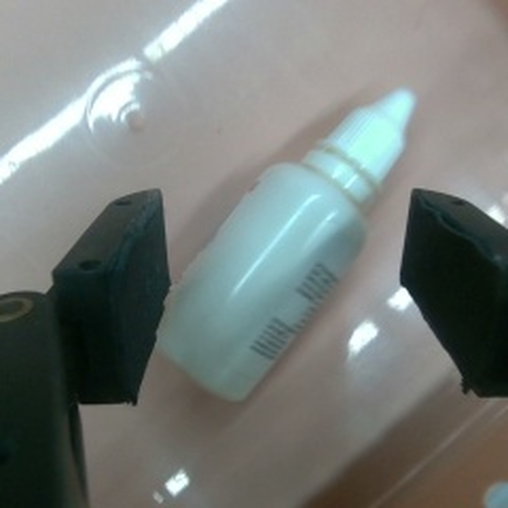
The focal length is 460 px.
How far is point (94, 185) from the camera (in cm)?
12.7
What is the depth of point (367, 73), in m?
0.129
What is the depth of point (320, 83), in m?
0.129
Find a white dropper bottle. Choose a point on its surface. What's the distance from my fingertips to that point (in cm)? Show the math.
Where the fingertips would meet: pixel (283, 234), depth ≈ 10.8 cm
White dropper bottle: pixel (263, 274), depth ≈ 11.3 cm
Ahead = object depth - fingertip depth = 11.3 - 10.8 = 0.5 cm
Right of the fingertips ≈ -0.5 cm
Down from the fingertips ≈ 0.9 cm
Total distance = √(ahead² + right² + down²) = √(0.5² + (-0.5)² + 0.9²) = 1.1 cm
